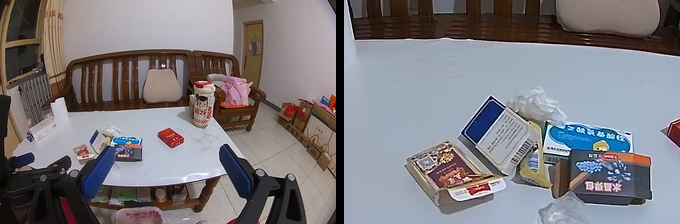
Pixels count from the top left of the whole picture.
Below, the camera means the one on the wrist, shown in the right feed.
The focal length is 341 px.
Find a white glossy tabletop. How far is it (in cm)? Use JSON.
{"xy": [388, 128], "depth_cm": 44.0}
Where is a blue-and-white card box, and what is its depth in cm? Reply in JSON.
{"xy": [501, 134], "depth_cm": 38.2}
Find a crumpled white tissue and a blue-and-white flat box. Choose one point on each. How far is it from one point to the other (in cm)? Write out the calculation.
Crumpled white tissue: at (535, 103), depth ≈ 39.0 cm
Blue-and-white flat box: at (588, 139), depth ≈ 39.9 cm
Difference across the image ≈ 7.6 cm
Depth difference = 39.9 − 39.0 = 0.9 cm
Straight-line distance = √(difference across the image² + depth difference²) = √(7.6² + 0.9²) = 7.7 cm
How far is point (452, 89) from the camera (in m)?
0.514
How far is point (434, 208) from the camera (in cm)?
34.5
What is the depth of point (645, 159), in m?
0.350
